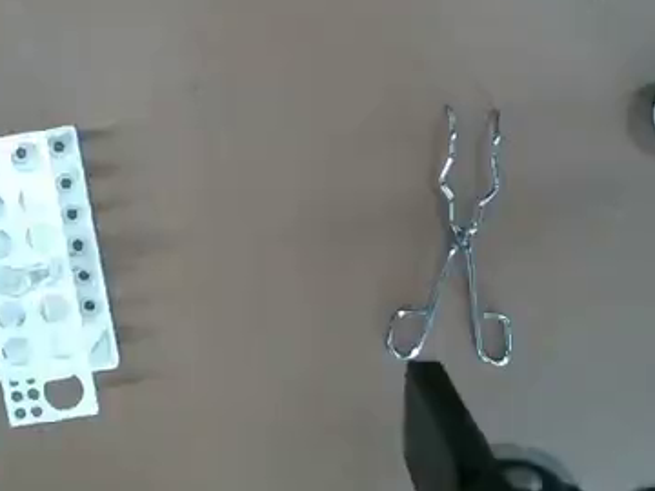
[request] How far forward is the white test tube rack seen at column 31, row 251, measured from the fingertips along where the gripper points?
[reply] about 37.2 cm
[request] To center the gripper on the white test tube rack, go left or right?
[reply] left
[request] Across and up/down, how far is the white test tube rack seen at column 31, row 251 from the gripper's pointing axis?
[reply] left by 15.6 cm, down by 8.2 cm
